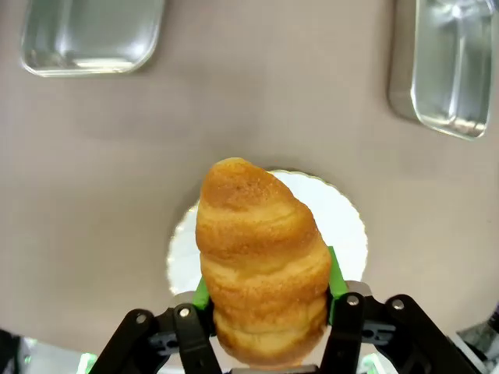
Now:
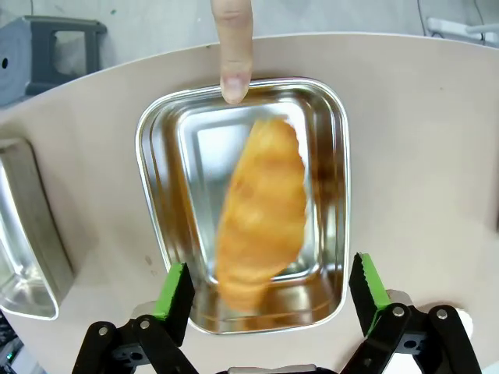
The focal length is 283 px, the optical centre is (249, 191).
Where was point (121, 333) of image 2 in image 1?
on the gripper
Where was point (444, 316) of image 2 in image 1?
on the gripper
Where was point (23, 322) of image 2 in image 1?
out of view
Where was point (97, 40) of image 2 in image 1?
out of view
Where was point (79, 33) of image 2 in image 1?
out of view
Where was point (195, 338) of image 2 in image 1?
[31, 139]
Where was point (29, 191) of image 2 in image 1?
out of view
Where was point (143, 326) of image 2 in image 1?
on the gripper
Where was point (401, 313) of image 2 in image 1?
on the gripper
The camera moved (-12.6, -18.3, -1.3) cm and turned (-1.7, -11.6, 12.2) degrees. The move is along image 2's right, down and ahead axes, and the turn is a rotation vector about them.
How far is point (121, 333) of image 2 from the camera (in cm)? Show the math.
Match in image 1: it moves with the camera, so can't triangulate
Estimated depth ≈ 9.2 cm
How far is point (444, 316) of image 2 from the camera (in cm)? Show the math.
Match in image 1: it moves with the camera, so can't triangulate
Estimated depth ≈ 8.2 cm
